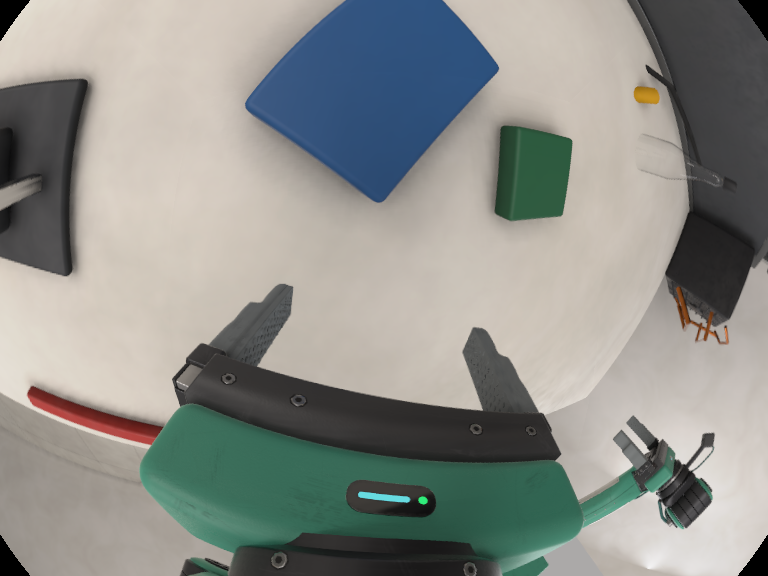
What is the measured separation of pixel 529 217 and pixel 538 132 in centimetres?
9.3

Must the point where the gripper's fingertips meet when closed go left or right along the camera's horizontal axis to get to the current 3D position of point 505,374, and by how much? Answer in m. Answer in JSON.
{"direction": "right", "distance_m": 0.060}

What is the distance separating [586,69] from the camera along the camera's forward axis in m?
0.216

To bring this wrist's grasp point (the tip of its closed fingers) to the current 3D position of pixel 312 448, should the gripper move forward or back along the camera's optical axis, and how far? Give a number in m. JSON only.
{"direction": "back", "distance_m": 0.111}

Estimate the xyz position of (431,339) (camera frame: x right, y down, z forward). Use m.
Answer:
(0.061, 0.066, 0.347)

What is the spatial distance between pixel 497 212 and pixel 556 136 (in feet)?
0.374

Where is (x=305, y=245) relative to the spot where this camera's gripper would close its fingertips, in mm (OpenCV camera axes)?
(-67, -57, 67)

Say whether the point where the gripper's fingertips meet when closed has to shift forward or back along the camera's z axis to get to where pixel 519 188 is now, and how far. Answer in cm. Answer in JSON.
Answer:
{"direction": "forward", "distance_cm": 7.7}

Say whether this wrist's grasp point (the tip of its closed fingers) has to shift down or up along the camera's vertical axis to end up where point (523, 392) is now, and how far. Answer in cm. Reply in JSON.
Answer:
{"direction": "down", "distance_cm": 2.8}

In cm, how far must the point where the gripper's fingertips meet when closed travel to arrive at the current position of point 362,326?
13.7

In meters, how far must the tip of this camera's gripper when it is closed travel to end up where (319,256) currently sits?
0.107

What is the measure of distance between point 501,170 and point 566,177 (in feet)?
0.307

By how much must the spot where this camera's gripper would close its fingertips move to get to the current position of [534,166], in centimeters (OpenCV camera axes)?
(15.5, -14.4, 7.0)

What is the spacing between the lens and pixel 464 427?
0.069 m

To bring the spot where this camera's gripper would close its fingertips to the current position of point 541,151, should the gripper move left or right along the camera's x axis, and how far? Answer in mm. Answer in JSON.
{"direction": "right", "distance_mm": 163}

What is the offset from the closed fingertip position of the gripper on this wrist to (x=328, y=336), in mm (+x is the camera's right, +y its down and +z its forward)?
(-58, 32, 124)

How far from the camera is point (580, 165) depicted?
0.293m

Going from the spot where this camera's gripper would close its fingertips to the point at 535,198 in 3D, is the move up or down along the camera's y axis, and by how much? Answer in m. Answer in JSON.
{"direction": "up", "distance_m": 0.116}

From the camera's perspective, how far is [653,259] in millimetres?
603

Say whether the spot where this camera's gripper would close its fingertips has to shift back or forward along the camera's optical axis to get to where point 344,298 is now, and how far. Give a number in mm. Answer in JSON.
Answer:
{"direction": "forward", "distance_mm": 108}
